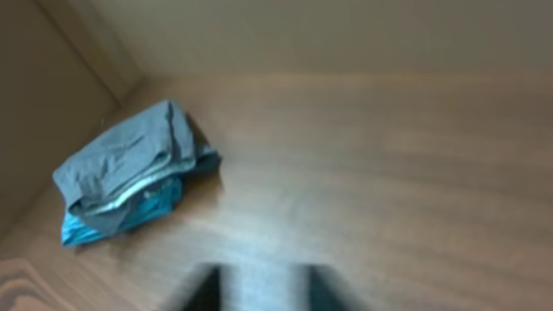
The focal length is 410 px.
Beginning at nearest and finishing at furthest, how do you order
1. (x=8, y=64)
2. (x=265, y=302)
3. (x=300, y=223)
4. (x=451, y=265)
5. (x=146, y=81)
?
1. (x=451, y=265)
2. (x=265, y=302)
3. (x=300, y=223)
4. (x=8, y=64)
5. (x=146, y=81)

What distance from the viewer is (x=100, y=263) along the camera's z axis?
701mm

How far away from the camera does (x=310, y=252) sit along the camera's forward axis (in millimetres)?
556

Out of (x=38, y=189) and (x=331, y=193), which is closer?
(x=331, y=193)

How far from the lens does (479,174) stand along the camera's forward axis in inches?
20.92

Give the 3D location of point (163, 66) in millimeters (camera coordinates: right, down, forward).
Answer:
(-298, -235, 1054)

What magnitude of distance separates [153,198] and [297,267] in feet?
0.945

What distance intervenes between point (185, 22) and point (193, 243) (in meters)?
0.478

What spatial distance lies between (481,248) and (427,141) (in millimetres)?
178

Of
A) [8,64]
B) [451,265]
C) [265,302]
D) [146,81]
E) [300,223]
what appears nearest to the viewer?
[451,265]

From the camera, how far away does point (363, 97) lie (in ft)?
2.332

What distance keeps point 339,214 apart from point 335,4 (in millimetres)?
336

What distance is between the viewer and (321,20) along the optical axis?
693mm

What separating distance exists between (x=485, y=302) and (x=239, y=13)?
60.7cm

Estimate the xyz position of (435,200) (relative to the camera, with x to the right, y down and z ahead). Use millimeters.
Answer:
(203, 57, 533)

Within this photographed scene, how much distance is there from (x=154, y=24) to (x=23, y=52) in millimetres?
292

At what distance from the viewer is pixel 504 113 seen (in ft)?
1.885

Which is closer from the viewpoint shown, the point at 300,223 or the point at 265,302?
the point at 265,302

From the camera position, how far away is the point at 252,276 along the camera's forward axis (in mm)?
568

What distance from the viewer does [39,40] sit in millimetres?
898

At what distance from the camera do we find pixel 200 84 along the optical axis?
967mm

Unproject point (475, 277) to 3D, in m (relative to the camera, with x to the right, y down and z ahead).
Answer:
(0.216, 0.132, 0.455)

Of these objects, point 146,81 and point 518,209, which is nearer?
point 518,209
